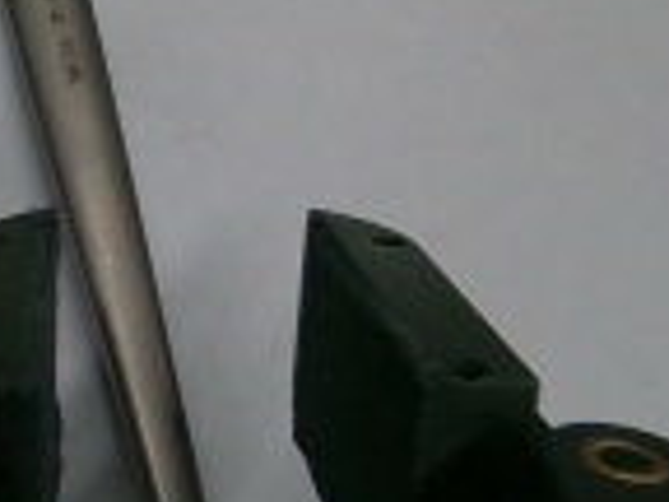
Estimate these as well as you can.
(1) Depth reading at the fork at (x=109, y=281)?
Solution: Approx. 12.8 centimetres
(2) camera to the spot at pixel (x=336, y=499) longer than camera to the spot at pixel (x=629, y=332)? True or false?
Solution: False
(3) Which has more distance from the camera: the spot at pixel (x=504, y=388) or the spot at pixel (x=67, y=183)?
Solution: The spot at pixel (x=67, y=183)
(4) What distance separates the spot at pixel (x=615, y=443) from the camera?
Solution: Approx. 7.8 centimetres
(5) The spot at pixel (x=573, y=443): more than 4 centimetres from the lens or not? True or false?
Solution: True
